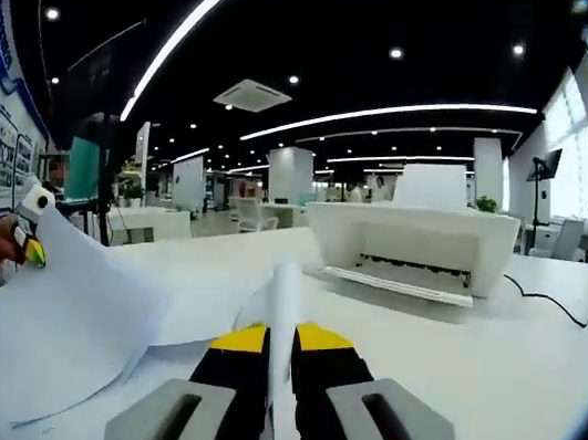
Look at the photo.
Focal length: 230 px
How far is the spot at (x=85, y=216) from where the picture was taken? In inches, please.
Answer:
46.3
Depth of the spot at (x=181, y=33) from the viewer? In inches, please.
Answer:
61.1
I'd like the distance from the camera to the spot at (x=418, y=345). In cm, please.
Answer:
21.0
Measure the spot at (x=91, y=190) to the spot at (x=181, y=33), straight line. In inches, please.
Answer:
76.1
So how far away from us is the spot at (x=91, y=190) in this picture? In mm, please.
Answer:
730
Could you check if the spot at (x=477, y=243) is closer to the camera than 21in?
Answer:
yes
